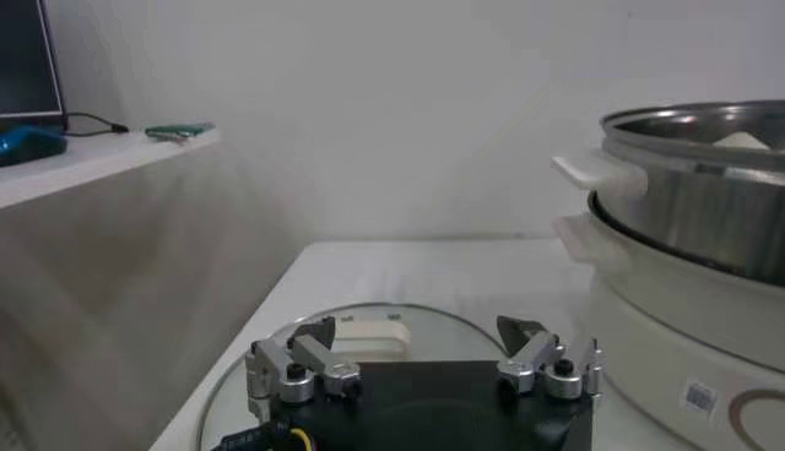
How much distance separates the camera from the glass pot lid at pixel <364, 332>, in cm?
33.6
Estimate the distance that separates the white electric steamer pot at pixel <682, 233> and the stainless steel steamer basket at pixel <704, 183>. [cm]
3.5
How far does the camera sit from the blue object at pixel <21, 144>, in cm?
36.9
